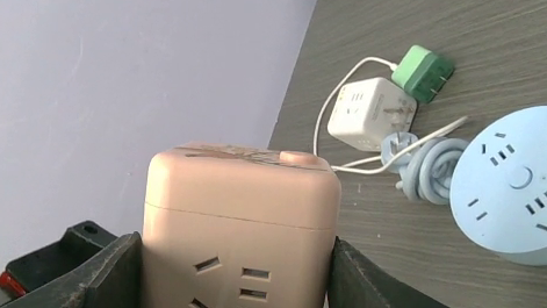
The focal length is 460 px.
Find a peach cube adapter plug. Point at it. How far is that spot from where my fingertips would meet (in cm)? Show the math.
Where the fingertips would meet: at (237, 253), depth: about 14.9 cm
Peach cube adapter plug: at (238, 199), depth: about 12.7 cm
Ahead = object depth - fingertip depth = 12.7 - 14.9 = -2.2 cm
Right of the fingertips: about 0.1 cm
Down from the fingertips: about -1.8 cm
Straight-line distance = sqrt(ahead^2 + right^2 + down^2) = sqrt((-2.2)^2 + 0.1^2 + (-1.8)^2) = 2.8 cm
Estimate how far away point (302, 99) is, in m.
0.654
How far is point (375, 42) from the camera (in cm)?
54.3
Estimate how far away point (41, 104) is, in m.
0.625
